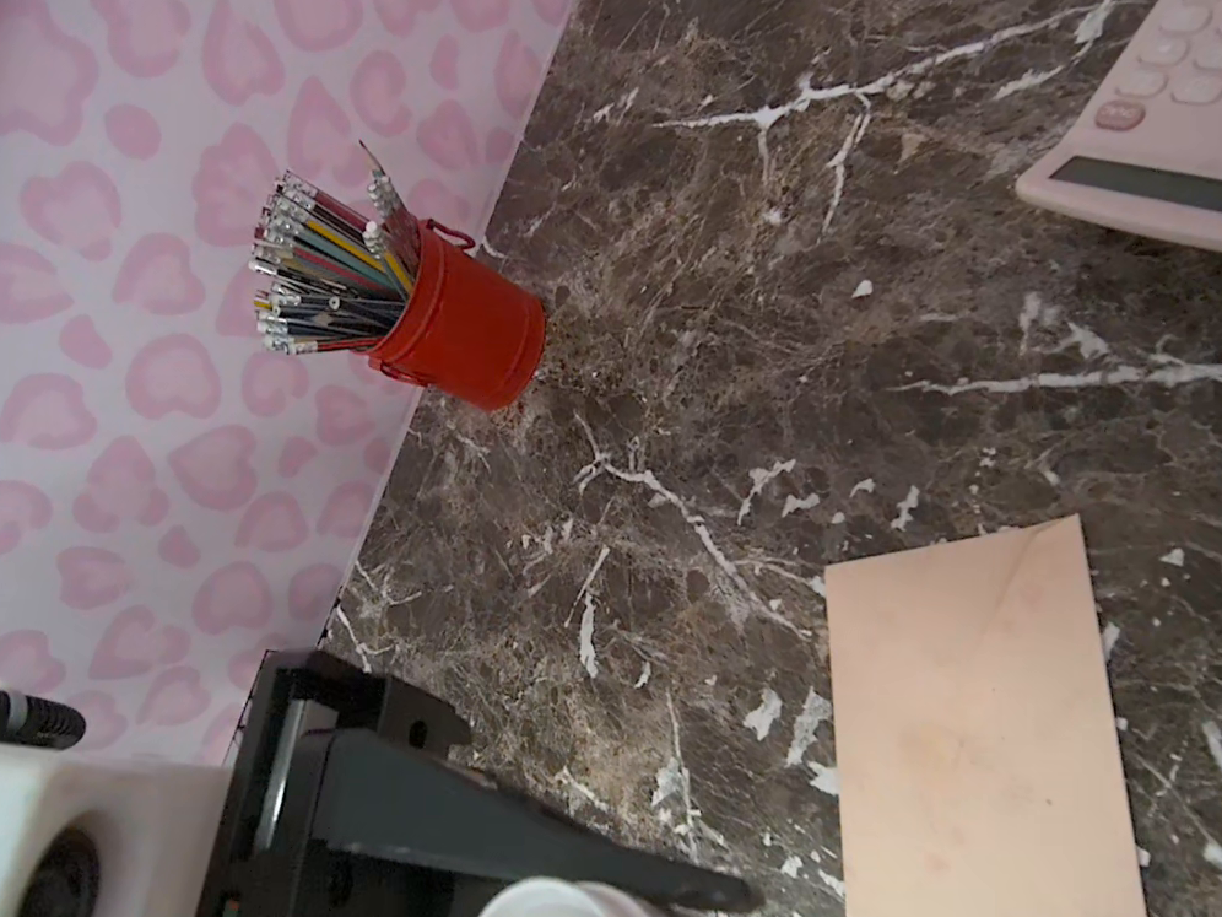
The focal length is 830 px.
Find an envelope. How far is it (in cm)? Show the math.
Location: (993, 870)
Edges: (841, 794), (1118, 749)
Size in pixels = sqrt((1118 - 841)^2 + (794 - 749)^2) = 281 px
Physical size: about 10.9 cm
Depth = focal length * physical size / size in pixels = 830 * 10.9 / 281 = 32.2 cm
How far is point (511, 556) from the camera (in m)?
0.578
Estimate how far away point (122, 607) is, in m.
0.702
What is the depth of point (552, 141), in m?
0.658
